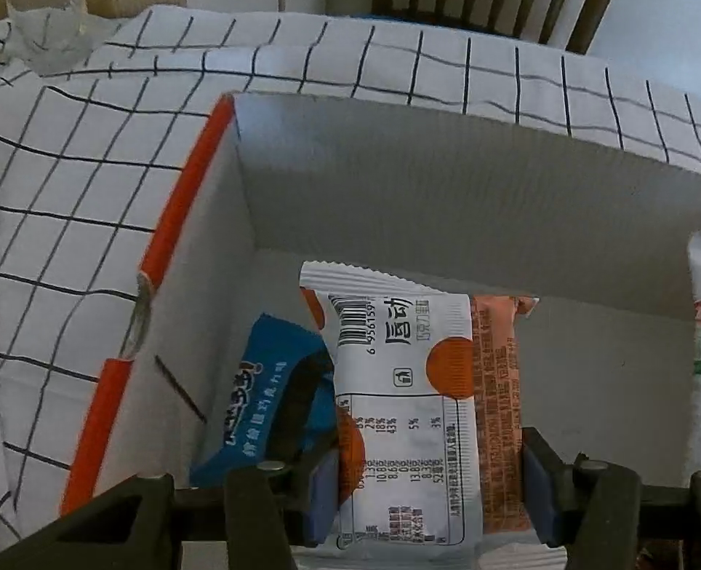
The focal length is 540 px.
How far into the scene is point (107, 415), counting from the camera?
I'd estimate 5.5 inches.
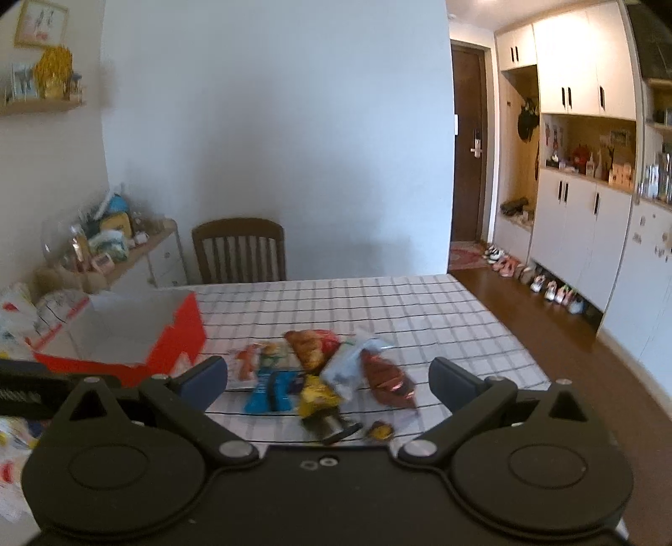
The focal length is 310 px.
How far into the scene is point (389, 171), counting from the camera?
I'd estimate 48.3 inches.
